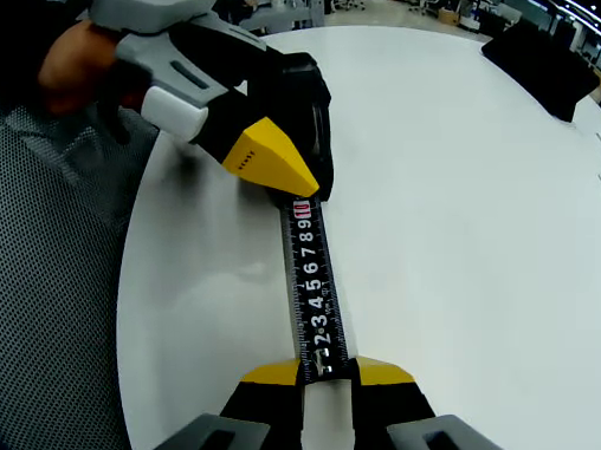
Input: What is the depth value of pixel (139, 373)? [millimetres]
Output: 123 millimetres
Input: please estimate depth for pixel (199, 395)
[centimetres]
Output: 11.5 centimetres
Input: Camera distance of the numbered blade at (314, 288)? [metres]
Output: 0.125 metres
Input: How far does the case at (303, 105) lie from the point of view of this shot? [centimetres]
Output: 12.0 centimetres
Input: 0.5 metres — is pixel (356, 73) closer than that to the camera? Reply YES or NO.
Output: YES
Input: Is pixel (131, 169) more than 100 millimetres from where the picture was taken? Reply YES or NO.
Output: YES
